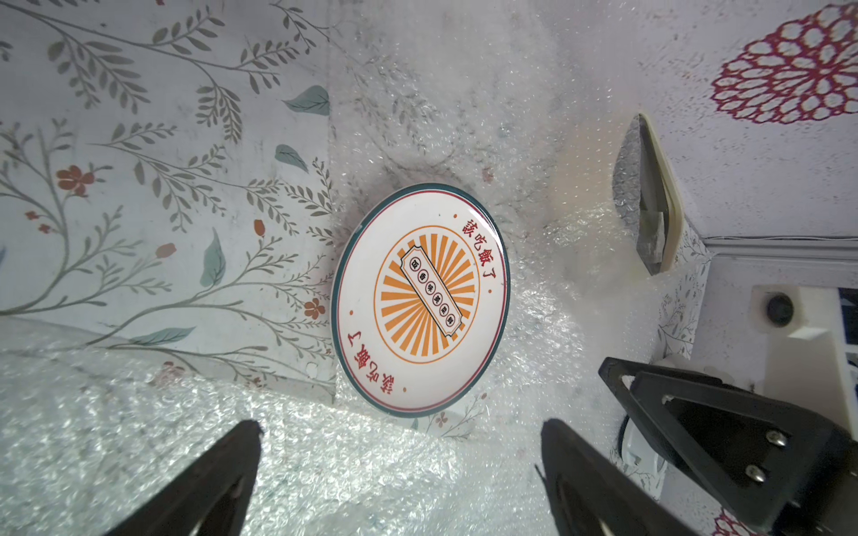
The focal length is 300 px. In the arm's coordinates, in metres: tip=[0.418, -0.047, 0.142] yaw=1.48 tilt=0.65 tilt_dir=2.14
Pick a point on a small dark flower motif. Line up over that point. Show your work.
Small dark flower motif: at (314, 309)
Spot straight below the gripper: (309, 328)
Error right in the picture ≈ 0.004 m
Error up in the picture ≈ 0.012 m
Picture right, in the arm's axes = (cos(yaw), sin(yaw)) = (cos(1.48), sin(1.48)) = (0.091, 0.996)
Picture up, in the arm's axes = (-sin(yaw), cos(yaw)) = (-0.996, 0.091)
Move = error right × picture right + error up × picture up = 0.004 × (0.091, 0.996) + 0.012 × (-0.996, 0.091) = (-0.012, 0.005) m
Goal = tip + move = (0.418, -0.047) + (-0.012, 0.005) = (0.406, -0.042) m
Distance to move = √((-0.012)² + 0.005²) = 0.013 m
Already lined up (within 0.02 m)? 0.013 < 0.02, so yes
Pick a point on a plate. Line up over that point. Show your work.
Plate: at (421, 282)
Spot straight below the gripper: (309, 328)
Error right in the picture ≈ 0.090 m
Error up in the picture ≈ 0.024 m
Picture right, in the arm's axes = (cos(yaw), sin(yaw)) = (cos(1.48), sin(1.48)) = (0.091, 0.996)
Picture up, in the arm's axes = (-sin(yaw), cos(yaw)) = (-0.996, 0.091)
Move = error right × picture right + error up × picture up = 0.090 × (0.091, 0.996) + 0.024 × (-0.996, 0.091) = (-0.016, 0.092) m
Goal = tip + move = (0.418, -0.047) + (-0.016, 0.092) = (0.402, 0.045) m
Distance to move = √((-0.016)² + 0.092²) = 0.093 m
Already lined up (within 0.02 m)? 0.093 ≥ 0.02, so no
